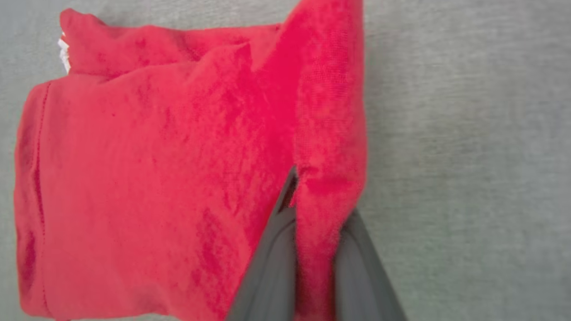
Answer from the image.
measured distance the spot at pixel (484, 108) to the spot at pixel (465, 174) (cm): 3
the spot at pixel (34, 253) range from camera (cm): 19
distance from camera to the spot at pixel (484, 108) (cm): 11
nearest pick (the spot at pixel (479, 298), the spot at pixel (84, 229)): spot at pixel (479, 298)
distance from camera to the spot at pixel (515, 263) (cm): 11
